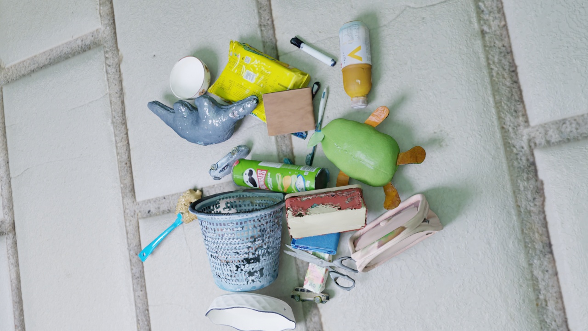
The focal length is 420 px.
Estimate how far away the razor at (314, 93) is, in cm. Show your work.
Edges: (319, 82), (296, 137)
Physical size across the line of sight ≈ 14.2 cm
Apparent size = sqrt((319 - 296)^2 + (137 - 82)^2) = 60 px
Distance from the camera = focal length * physical size / apparent size = 420 * 14.2 / 60 = 99.4 cm
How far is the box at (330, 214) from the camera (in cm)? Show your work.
Edges: (285, 217), (366, 205)
Physical size across the line of sight ≈ 17.2 cm
Apparent size = sqrt((366 - 285)^2 + (217 - 205)^2) = 82 px
Distance from the camera = focal length * physical size / apparent size = 420 * 17.2 / 82 = 88.1 cm
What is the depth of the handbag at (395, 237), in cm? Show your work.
Edges: (351, 257), (433, 211)
Physical size across the line of sight ≈ 18.5 cm
Apparent size = sqrt((433 - 351)^2 + (257 - 211)^2) = 94 px
Distance from the camera = focal length * physical size / apparent size = 420 * 18.5 / 94 = 82.7 cm
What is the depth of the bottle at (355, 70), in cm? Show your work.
Edges: (354, 20), (358, 108)
Physical size across the line of sight ≈ 19.7 cm
Apparent size = sqrt((358 - 354)^2 + (108 - 20)^2) = 88 px
Distance from the camera = focal length * physical size / apparent size = 420 * 19.7 / 88 = 94.0 cm
